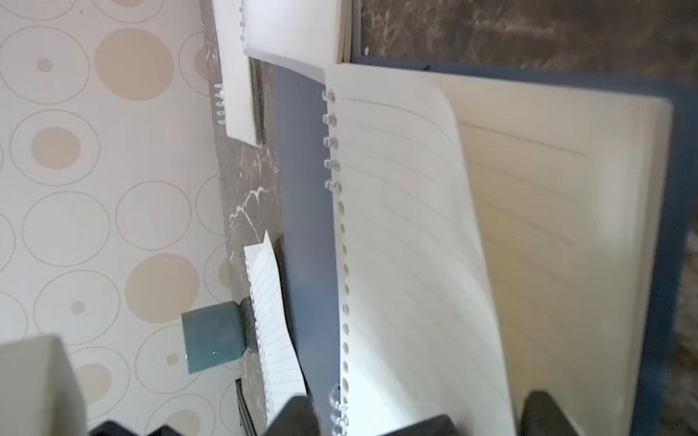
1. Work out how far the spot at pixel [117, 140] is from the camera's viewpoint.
~75 centimeters
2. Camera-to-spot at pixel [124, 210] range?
~77 centimeters
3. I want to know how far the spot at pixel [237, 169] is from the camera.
~56 centimeters
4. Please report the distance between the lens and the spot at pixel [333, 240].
~26 centimeters
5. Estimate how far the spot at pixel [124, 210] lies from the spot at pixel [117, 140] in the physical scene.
~10 centimeters
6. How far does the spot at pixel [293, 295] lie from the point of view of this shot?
~37 centimeters
